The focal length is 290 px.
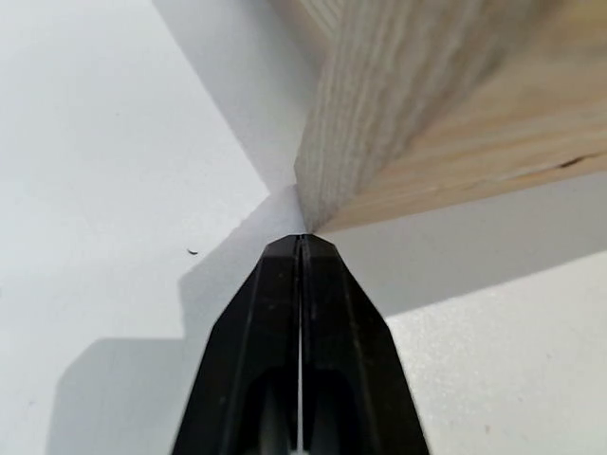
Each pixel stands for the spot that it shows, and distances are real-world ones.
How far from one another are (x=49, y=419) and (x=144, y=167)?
83 millimetres

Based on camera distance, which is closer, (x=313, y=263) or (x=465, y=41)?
(x=465, y=41)

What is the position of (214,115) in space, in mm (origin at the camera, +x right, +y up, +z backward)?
(-36, 51, -121)

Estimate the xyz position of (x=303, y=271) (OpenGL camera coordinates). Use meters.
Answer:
(0.001, -0.009, -0.074)

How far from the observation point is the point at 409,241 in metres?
0.110

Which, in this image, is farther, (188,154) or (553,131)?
(188,154)

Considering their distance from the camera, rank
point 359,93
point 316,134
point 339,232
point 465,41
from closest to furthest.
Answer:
point 465,41 < point 359,93 < point 316,134 < point 339,232

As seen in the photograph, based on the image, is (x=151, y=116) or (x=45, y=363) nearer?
(x=45, y=363)

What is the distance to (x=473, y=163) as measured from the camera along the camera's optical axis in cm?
7.1

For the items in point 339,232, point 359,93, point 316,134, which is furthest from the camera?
point 339,232

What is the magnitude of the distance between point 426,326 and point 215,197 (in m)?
0.089

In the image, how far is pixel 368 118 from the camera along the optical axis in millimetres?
63

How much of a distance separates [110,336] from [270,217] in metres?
0.063

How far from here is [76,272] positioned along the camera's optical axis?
0.093m

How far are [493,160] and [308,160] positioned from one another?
0.052m

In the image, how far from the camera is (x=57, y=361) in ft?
0.274

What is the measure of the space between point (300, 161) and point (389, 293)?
0.189 ft

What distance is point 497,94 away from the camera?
4.6cm

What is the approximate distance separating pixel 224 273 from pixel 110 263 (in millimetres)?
37

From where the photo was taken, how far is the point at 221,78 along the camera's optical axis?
0.421 feet

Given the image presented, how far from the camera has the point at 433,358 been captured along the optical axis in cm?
9.6

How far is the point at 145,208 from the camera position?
10.3cm

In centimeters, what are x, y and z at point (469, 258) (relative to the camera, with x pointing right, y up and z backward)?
(6.4, -0.9, -11.1)
